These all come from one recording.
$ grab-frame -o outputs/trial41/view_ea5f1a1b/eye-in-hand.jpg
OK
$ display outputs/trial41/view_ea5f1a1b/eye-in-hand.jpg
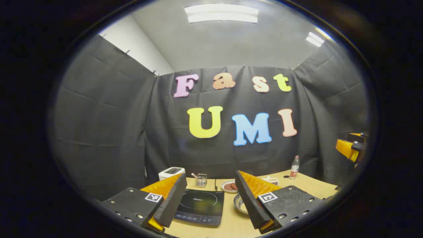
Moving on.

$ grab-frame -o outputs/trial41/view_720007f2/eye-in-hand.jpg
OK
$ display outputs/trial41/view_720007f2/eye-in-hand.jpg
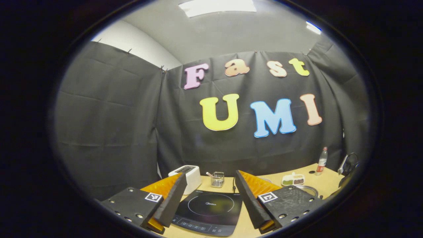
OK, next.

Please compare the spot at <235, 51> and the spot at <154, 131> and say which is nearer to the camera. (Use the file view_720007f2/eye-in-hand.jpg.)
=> spot at <154, 131>
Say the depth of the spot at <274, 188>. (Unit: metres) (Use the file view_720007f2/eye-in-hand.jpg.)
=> 0.078
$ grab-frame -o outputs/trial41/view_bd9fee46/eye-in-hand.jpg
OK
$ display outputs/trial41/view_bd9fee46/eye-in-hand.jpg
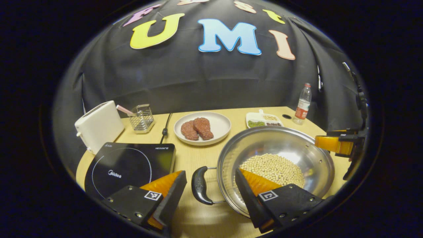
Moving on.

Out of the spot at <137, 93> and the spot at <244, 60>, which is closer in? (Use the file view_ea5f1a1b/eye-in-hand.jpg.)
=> spot at <137, 93>
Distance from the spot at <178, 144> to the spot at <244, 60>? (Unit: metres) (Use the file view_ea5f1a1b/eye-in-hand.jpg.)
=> 2.568
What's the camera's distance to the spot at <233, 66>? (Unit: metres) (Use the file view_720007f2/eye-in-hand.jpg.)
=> 0.953
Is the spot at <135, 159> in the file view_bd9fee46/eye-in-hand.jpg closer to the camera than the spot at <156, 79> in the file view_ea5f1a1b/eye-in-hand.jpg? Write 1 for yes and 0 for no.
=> 1
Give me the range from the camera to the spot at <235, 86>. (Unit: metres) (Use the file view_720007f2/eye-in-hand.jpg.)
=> 0.900
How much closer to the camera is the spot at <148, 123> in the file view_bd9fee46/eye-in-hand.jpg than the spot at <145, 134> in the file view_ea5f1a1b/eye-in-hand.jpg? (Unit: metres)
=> 0.583
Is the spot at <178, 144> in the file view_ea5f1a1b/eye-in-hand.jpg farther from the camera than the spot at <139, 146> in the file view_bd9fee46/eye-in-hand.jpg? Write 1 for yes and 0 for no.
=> 1
